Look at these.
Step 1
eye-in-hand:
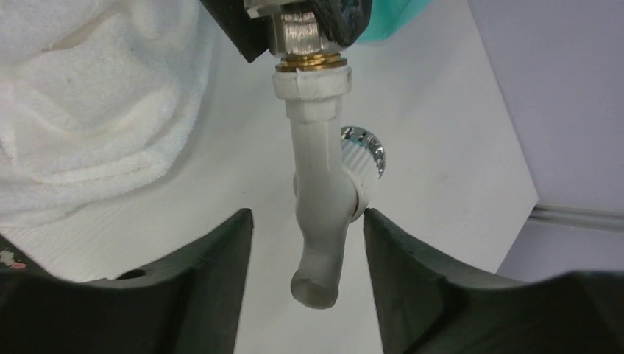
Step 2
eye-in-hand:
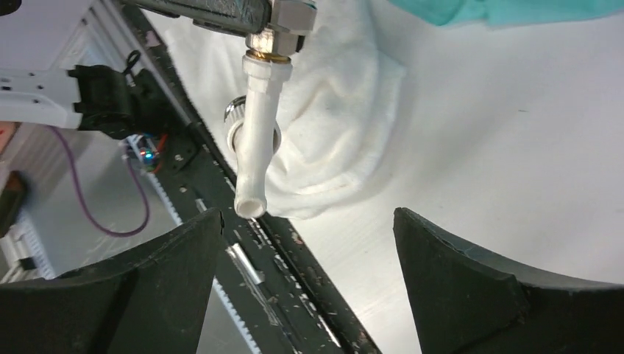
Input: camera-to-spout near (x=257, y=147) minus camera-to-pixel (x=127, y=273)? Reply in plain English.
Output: The difference in camera distance, the spout near (x=257, y=147) minus pixel (x=127, y=273), is 111 mm.
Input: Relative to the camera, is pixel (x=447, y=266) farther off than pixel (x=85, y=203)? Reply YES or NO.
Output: NO
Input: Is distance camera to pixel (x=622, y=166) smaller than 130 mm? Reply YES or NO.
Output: NO
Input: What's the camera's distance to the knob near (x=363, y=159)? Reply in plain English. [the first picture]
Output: The z-distance from the camera to the knob near (x=363, y=159) is 125 mm.
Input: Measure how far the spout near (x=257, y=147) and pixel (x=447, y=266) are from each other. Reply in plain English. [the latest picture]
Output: The straight-line distance between the spout near (x=257, y=147) and pixel (x=447, y=266) is 125 mm.
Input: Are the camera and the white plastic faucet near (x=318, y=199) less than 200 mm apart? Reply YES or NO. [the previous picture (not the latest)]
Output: YES
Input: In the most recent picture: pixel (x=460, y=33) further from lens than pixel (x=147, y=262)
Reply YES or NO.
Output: YES
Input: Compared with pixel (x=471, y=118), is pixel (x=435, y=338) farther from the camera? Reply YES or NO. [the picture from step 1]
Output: NO
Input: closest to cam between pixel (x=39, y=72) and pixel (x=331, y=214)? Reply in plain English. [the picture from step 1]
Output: Comparing how far pixel (x=39, y=72) and pixel (x=331, y=214) are from the camera, the nearer is pixel (x=331, y=214).
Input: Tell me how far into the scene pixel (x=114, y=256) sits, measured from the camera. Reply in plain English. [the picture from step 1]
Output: The camera is separated from pixel (x=114, y=256) by 289 mm.
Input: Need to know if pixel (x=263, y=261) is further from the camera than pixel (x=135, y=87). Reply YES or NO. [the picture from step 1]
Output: YES
